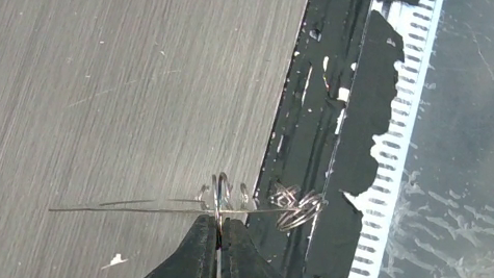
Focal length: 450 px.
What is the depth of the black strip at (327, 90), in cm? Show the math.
Physical size ≈ 10.2 cm
Opposite edges: (285, 80), (390, 107)
Apparent size = sqrt((390 - 285)^2 + (107 - 80)^2) = 108 px
Depth = focal length * physical size / apparent size = 450 * 10.2 / 108 = 42.5 cm
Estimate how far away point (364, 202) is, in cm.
41.1
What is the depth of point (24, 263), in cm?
38.6
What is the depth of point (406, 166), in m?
0.418
